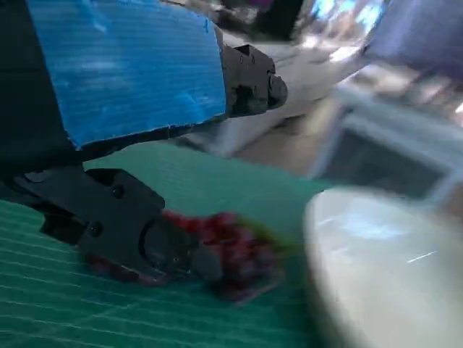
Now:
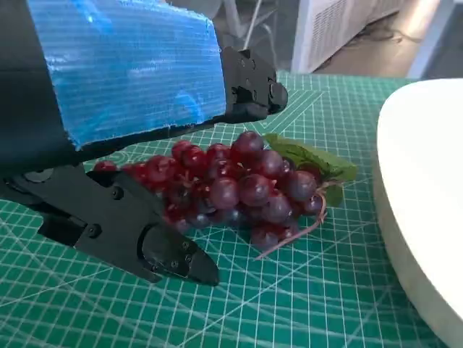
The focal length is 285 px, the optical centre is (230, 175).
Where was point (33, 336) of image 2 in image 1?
out of view
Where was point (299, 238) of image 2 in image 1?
[251, 296]
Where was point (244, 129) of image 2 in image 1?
[205, 202]
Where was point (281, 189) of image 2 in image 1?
[248, 257]
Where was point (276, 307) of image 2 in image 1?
out of view
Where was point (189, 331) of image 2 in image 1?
out of view
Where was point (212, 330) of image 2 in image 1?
out of view
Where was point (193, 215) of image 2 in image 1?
hidden
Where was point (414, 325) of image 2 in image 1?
out of view
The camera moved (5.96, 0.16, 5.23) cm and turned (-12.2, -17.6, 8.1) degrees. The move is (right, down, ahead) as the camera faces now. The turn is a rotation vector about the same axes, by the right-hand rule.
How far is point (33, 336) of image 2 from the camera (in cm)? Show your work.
In image 1: out of view, so can't triangulate
Depth ≈ 15.2 cm
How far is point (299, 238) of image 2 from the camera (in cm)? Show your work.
In image 1: (251, 296)
Lens distortion: small
With the camera's turn undone = (251, 296) rotated by (12.2, 17.6, -8.1) degrees = (353, 225)
Parallax in x = 353 - 299 = 54 px
Pixels from centre = 353 - 230 = 123 px
Depth = (focal length × move right - pixels from centre × move ahead) / parallax = (285 × 5.96 - 123 × 5.23) / 54 = (1698.6 - 643.29) / 54 = 1055.31 / 54 = 19.5 cm
